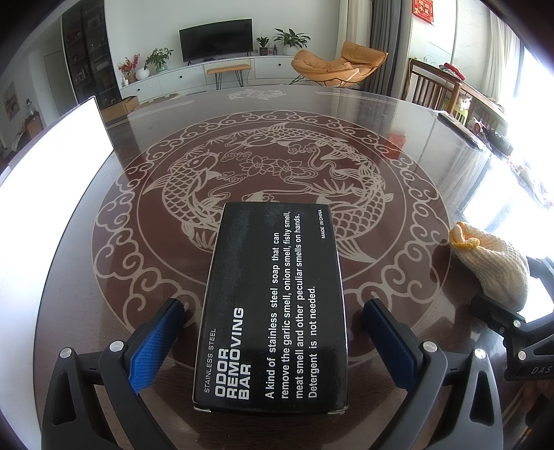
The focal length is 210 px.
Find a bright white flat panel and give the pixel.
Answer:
(52, 159)

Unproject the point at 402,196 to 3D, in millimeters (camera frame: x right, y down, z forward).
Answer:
(124, -42, 172)

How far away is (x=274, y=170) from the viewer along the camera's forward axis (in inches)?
7.47

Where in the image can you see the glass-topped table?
[398, 114]

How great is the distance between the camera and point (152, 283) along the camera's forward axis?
12.4 cm

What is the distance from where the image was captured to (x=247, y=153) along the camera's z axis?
209mm

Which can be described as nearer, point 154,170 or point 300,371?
point 300,371

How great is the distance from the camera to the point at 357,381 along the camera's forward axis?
0.09 metres

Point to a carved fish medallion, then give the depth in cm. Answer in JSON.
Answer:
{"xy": [277, 163], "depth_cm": 19.7}

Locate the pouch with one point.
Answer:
(492, 267)

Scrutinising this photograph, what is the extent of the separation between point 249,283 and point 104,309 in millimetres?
114

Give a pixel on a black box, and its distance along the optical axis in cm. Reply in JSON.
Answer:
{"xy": [274, 308], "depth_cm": 8.1}

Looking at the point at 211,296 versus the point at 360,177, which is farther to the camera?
the point at 360,177

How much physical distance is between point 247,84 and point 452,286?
280.6 cm

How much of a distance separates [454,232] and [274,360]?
6.62 inches

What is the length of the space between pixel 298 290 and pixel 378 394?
3.10 inches

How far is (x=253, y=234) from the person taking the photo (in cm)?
10.2

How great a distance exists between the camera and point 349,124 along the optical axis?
26.4 centimetres

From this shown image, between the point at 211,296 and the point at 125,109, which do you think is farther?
the point at 125,109

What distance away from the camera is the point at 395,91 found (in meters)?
1.64

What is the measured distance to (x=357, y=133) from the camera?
9.72 inches

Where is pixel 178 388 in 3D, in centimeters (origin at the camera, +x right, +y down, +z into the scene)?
(-5.0, 8.0, 8.7)
